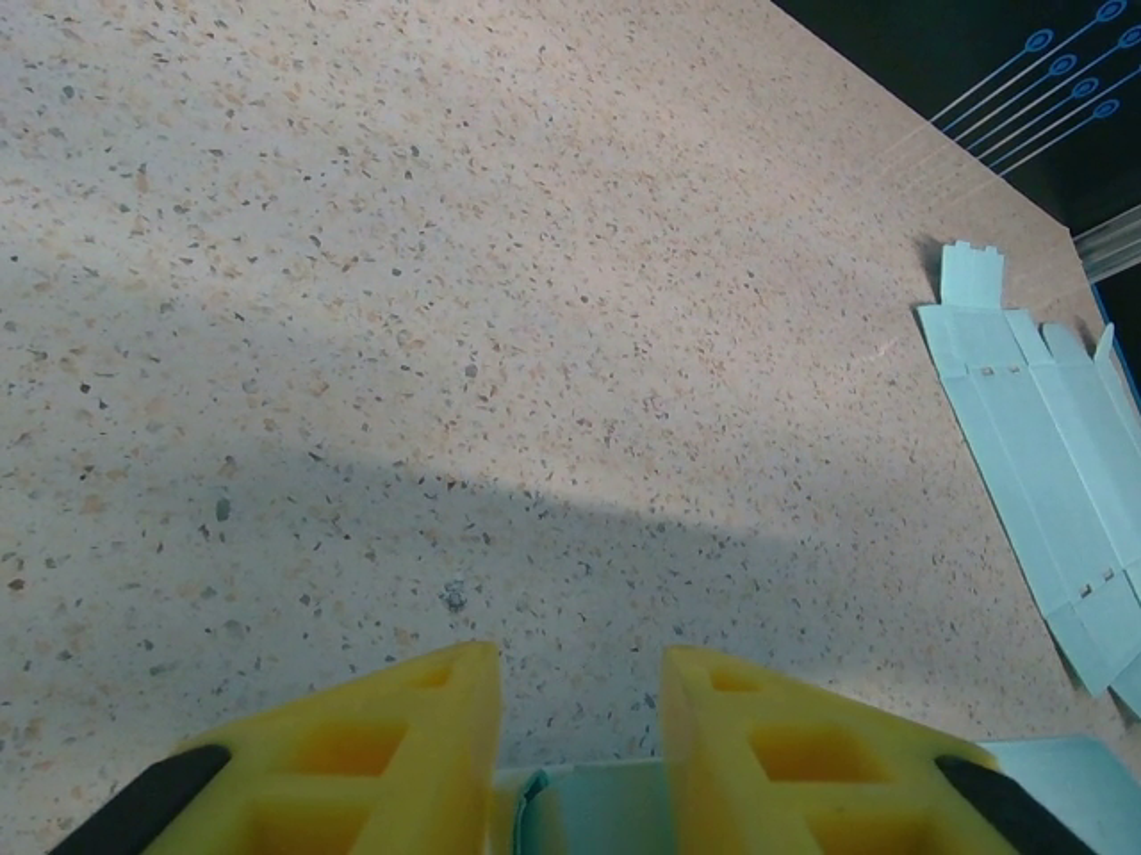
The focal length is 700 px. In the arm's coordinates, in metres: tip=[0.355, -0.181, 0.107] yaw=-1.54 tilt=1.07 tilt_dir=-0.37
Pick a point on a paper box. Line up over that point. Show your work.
Paper box: pixel (624, 811)
Where the gripper would land: (344, 718)
Offset right in the image ≈ 0.004 m
Offset up in the image ≈ -0.016 m
Image right, in the arm's axes = (cos(yaw), sin(yaw)) = (cos(-1.54), sin(-1.54)) = (0.031, -1.000)
Image up, in the arm's axes = (-sin(yaw), cos(yaw)) = (1.000, 0.031)
Move = offset right · image right + offset up · image up = 0.004 · (0.031, -1.000) + (-0.016) · (1.000, 0.031) = (-0.016, -0.004) m
Goal = tip + move = (0.355, -0.181) + (-0.016, -0.004) = (0.339, -0.185) m
Distance to move = √((-0.016)² + (-0.004)²) = 0.016 m
Lined up already (within 0.02 m)? 0.016 < 0.02, so yes
